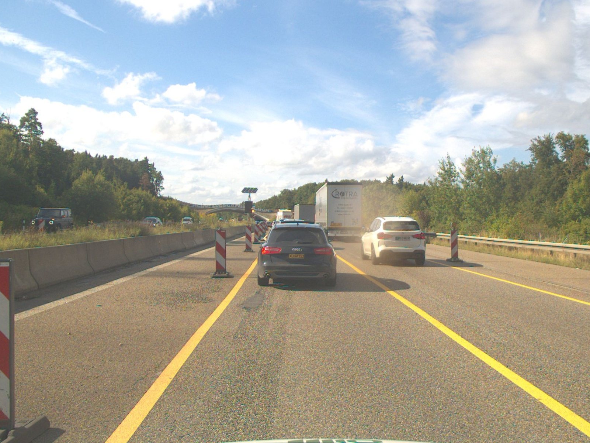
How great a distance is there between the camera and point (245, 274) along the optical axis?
656 inches

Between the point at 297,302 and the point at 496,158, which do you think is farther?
the point at 496,158

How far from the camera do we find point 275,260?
13.0m

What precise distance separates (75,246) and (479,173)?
5986cm

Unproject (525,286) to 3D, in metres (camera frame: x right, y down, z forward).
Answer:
(5.48, 1.48, 14.08)

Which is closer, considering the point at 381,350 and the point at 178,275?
the point at 381,350

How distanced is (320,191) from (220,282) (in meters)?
36.3

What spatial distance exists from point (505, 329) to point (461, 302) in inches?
107

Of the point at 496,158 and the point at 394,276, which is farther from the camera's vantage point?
the point at 496,158

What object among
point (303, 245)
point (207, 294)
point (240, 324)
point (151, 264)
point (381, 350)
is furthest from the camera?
point (151, 264)

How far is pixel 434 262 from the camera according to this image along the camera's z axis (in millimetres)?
22416

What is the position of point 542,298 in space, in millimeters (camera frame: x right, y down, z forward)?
(5050, 1486, 12065)

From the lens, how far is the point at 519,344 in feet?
24.6

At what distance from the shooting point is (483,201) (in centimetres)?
6639

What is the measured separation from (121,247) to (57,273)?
5.45 m

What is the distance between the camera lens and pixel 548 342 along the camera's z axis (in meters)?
7.63

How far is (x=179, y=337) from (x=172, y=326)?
76 centimetres

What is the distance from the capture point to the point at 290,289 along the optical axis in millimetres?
13304

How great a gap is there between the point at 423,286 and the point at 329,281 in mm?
2303

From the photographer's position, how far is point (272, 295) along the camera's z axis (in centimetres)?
1229

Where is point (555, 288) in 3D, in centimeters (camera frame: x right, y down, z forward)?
(604, 148, 1376)

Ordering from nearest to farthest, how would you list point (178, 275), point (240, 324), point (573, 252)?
1. point (240, 324)
2. point (178, 275)
3. point (573, 252)

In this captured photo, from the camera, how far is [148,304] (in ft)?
35.5
